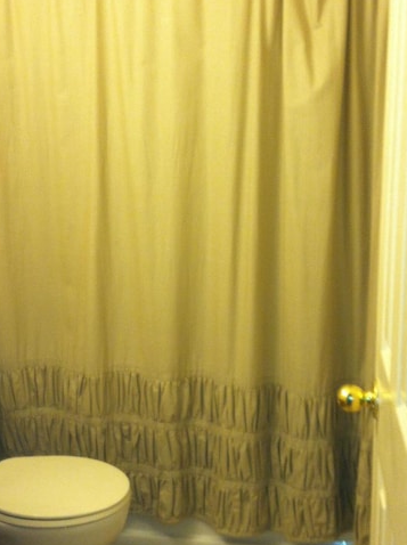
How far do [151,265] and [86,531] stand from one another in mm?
784

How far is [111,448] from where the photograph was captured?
277 cm

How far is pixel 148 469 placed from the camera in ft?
9.06

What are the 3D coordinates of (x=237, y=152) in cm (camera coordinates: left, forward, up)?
(-10, 251, 34)

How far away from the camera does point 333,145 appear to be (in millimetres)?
2451

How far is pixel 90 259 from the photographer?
2632 mm

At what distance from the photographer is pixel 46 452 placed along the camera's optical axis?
2.81 metres

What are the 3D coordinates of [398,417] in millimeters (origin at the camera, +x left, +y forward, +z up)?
(-265, 1211, -197)

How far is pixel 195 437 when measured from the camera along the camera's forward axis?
2730mm

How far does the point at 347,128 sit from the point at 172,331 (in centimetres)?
78

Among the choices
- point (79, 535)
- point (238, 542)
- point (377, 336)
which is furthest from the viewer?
point (238, 542)

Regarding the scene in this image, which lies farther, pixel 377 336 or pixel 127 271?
pixel 127 271

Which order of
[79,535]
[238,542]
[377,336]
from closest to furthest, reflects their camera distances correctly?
1. [377,336]
2. [79,535]
3. [238,542]

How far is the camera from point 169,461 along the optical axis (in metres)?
2.72

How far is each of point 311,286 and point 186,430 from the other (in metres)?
0.61

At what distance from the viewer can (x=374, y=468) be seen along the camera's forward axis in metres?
1.55

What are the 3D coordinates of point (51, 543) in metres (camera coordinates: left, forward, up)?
(0.39, 2.29, -0.70)

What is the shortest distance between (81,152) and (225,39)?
532mm

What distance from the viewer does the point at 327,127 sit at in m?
2.44

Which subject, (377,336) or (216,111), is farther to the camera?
(216,111)

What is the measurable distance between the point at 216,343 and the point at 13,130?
2.89ft

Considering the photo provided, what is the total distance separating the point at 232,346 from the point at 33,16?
112 centimetres
